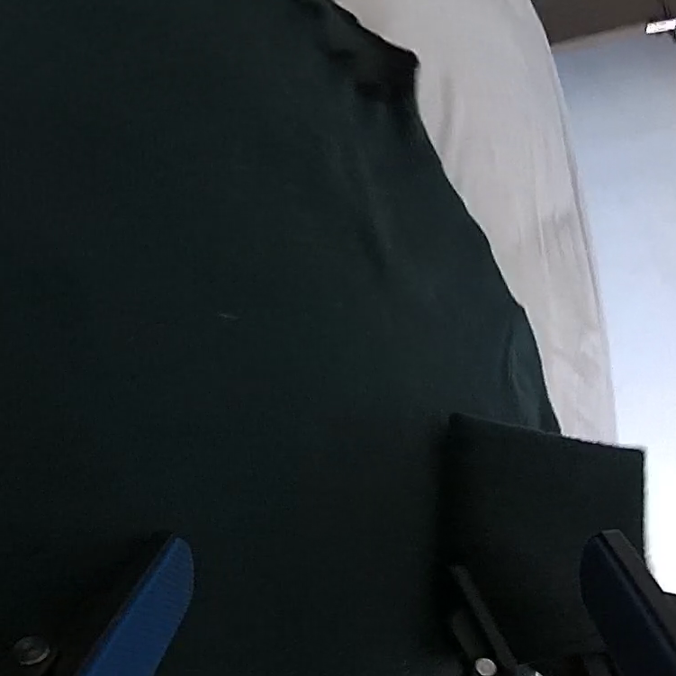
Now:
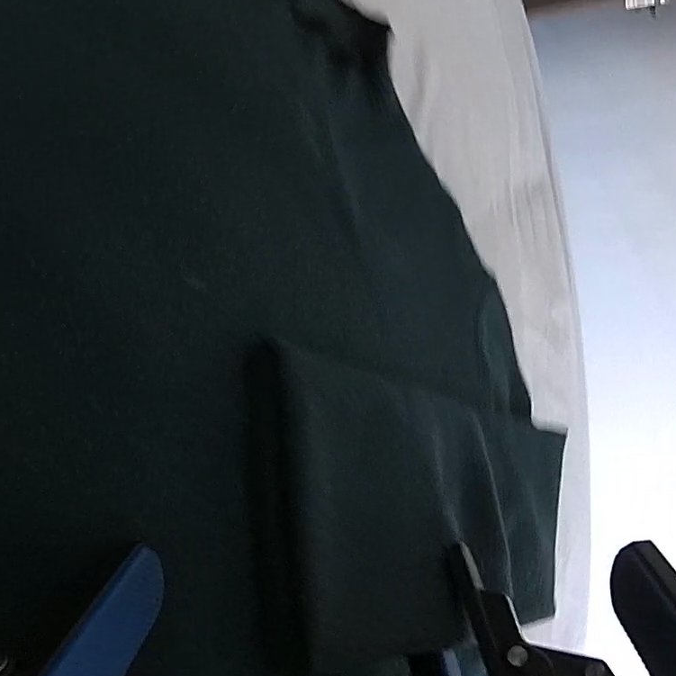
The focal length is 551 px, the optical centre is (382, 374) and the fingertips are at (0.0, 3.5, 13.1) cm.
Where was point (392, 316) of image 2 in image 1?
[413, 348]
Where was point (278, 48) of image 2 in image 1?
[302, 74]
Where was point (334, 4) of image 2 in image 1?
[360, 35]
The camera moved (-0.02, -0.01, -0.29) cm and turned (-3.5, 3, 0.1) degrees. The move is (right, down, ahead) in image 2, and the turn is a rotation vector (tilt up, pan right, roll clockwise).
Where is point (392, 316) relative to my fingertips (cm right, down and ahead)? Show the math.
Match in image 1: (413, 348)
Lens distortion: small
Corrected for the turn = (413, 348) rotated by (3.5, -3, -0.1) degrees = (384, 314)
Parallax in x = 384 - 392 = -8 px, too small to triangulate
Depth by eye ≈ 23.1 cm
Right of the camera = (x - centre x) · depth / focal length = (392 - 382) · 23.1 / 551 = 0.4 cm
Down from the camera = (y - centre y) · depth / focal length = (316 - 374) · 23.1 / 551 = -2.4 cm
From the fingertips = (right, down, depth) - fingertips = (0.4, -2.4, 23.1) - (0.0, 3.5, 13.1) = (0.4, -5.9, 10.0) cm
Between the fingers? no
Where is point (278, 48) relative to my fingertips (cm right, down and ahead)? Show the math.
Match in image 1: (302, 74)
Lens distortion: too large to triangulate
Depth by eye ≈ 17.0 cm
Right of the camera ≈ -3.7 cm
Down from the camera ≈ -11.7 cm
From the fingertips = (right, down, depth) - fingertips = (-3.7, -11.7, 17.0) - (0.0, 3.5, 13.1) = (-3.7, -15.2, 3.9) cm
Between the fingers? no
